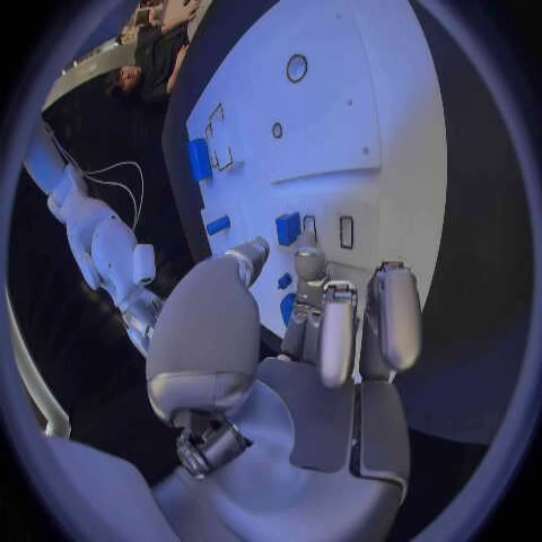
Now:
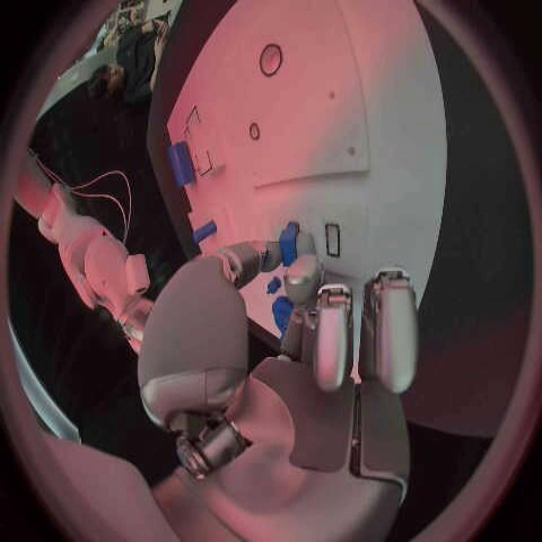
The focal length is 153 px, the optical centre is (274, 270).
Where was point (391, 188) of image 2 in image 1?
[399, 185]
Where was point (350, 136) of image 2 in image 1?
[364, 138]
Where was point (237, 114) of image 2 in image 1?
[261, 114]
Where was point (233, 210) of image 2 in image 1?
[248, 206]
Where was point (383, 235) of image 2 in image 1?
[392, 229]
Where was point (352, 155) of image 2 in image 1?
[366, 154]
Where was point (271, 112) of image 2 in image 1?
[294, 114]
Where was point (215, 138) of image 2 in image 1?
[236, 135]
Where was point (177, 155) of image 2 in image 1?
[196, 150]
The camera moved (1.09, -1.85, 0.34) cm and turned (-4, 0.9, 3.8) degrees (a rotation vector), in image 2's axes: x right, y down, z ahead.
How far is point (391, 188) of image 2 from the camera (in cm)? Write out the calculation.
In image 1: (399, 185)
Lens distortion: too large to triangulate
Estimated depth ≈ 7.8 cm
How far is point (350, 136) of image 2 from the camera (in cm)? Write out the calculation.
In image 1: (364, 138)
Lens distortion: too large to triangulate
Estimated depth ≈ 7.5 cm
